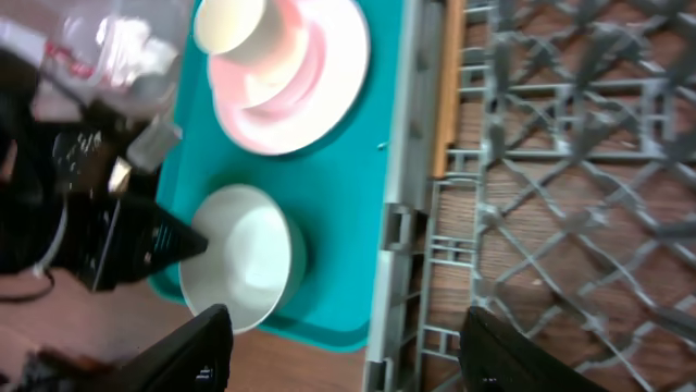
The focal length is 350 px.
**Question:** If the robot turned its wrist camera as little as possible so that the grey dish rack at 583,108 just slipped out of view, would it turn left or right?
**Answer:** Left.

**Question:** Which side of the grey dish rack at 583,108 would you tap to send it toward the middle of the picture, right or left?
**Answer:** Right.

